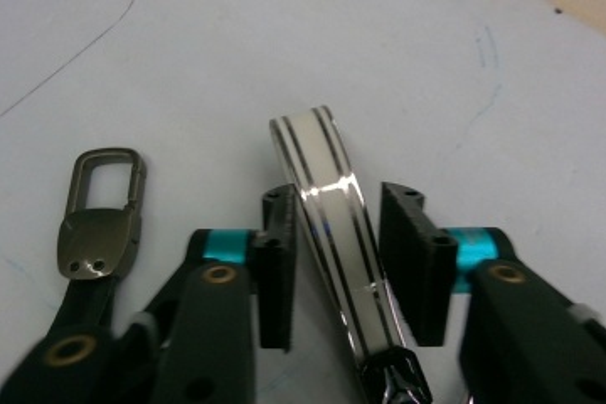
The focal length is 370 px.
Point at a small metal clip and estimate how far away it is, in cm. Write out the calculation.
Location: (100, 231)
Opposite edges: (66, 210), (139, 217)
Size in pixels = √((139 - 66)² + (217 - 210)²) = 73 px
Actual size ≈ 2.2 cm
Distance = focal length · actual size / size in pixels = 370 · 2.2 / 73 = 11.2 cm
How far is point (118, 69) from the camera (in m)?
0.132
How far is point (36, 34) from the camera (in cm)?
13.6
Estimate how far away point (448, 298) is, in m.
0.071
